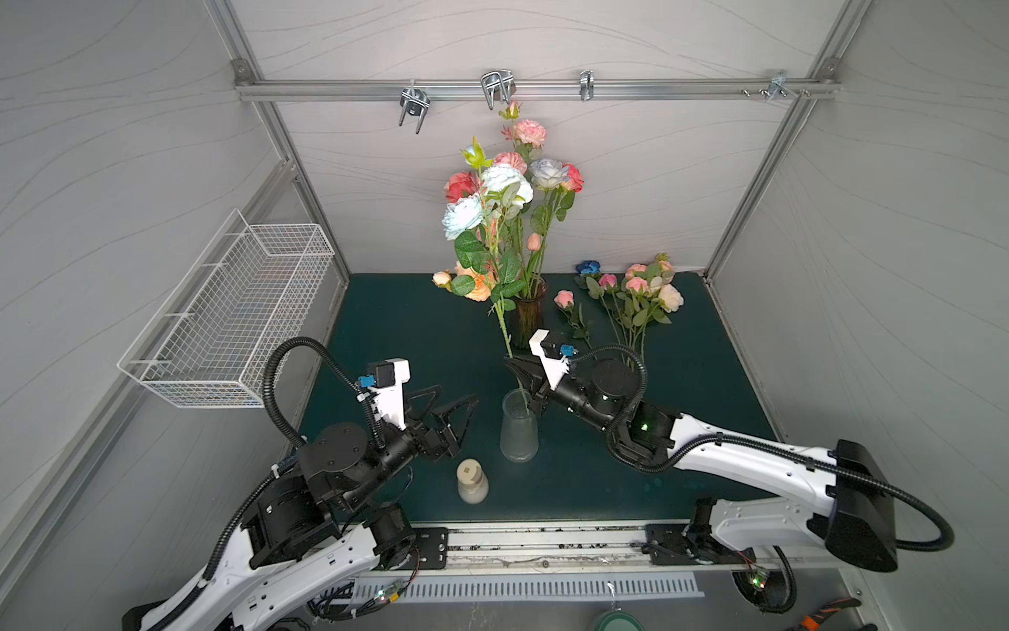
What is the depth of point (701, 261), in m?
1.238
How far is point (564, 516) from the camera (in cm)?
79.1
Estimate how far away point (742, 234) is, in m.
1.133
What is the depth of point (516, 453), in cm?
86.9
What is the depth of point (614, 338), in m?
1.081
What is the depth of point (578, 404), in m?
0.585
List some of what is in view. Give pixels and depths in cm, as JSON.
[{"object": "pink bud stem", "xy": [533, 240], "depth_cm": 90.2}, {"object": "dark blue small flower", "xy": [587, 266], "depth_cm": 120.2}, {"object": "cream capped bottle", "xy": [473, 484], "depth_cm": 73.6}]
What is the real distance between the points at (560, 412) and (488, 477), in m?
0.325
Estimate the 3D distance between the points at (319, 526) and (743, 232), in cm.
122.5
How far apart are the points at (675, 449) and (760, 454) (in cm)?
9.7
